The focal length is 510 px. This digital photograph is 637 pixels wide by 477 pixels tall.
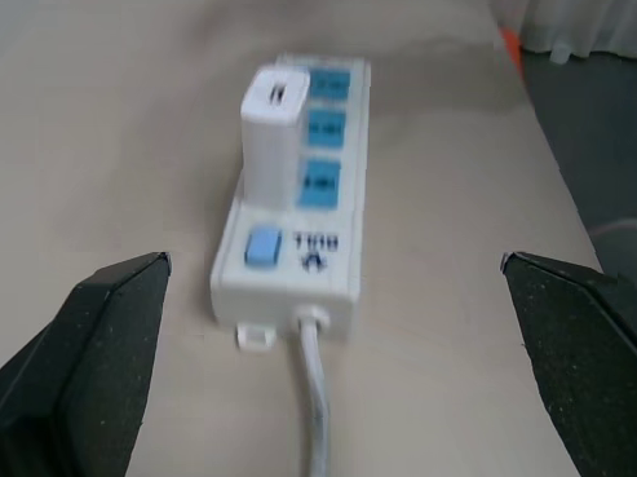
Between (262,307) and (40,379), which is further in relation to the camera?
(262,307)

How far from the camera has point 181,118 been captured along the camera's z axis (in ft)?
1.014

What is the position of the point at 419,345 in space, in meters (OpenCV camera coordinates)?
(0.041, 0.044, 0.211)

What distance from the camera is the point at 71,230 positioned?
24.7 centimetres

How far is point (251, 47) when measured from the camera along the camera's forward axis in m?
0.367

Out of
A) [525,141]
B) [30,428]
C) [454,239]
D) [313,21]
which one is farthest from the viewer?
[313,21]

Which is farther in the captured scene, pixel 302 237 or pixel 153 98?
pixel 153 98

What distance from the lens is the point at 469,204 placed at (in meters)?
0.267

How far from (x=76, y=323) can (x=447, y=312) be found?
180mm

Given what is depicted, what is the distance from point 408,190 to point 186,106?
5.92 inches

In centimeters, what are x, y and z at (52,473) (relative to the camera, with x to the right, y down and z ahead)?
(-3.3, 2.9, 6.1)

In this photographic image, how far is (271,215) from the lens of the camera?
210 mm

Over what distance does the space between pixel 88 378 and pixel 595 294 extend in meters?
0.073

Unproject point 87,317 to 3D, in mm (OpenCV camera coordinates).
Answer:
(-32, 11, 68)

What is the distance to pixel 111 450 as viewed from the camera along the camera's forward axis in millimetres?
70

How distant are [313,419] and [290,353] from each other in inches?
1.16

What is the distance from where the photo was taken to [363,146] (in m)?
0.242

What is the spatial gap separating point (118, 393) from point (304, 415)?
0.127m

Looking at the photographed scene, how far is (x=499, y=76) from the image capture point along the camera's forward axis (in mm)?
349

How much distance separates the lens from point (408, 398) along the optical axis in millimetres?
196

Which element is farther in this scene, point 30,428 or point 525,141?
point 525,141

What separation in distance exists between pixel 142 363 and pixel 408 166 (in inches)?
8.83

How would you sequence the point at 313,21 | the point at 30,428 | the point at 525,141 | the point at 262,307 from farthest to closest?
the point at 313,21, the point at 525,141, the point at 262,307, the point at 30,428
